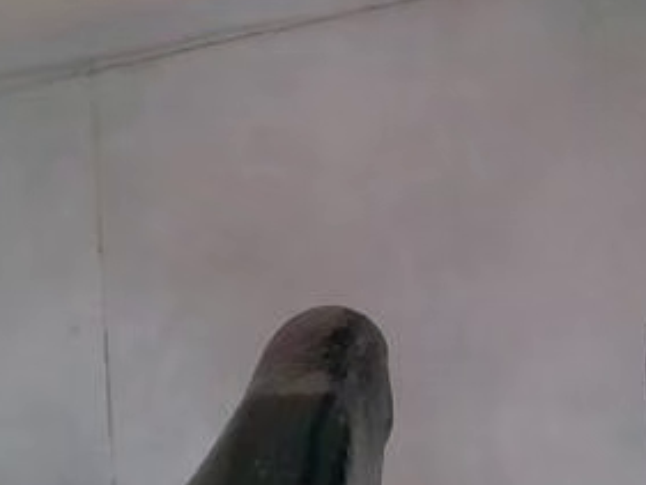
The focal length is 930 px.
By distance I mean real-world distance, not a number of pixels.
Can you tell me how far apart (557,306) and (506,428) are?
9.7cm

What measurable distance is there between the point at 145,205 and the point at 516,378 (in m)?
0.34

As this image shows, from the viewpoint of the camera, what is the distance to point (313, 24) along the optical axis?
778 mm

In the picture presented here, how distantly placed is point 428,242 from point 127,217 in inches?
10.04

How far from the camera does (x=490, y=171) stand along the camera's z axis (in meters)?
0.70

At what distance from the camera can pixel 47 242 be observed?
0.79m

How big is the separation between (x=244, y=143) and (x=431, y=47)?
6.75 inches

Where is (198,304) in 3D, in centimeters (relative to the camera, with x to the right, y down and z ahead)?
(-9.7, 4.9, 73.4)

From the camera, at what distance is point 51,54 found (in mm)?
833

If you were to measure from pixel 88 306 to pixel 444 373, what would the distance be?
29.8 cm

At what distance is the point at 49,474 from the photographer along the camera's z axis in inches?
28.69

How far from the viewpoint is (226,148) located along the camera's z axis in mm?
767

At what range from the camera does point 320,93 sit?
2.482 ft

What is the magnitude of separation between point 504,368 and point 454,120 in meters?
0.20

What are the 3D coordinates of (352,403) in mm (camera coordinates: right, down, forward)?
(3, 13, 76)

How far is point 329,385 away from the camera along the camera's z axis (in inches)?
3.05

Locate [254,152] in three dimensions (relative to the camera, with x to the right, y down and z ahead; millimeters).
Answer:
(-55, -73, 759)

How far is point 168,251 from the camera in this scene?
755 mm
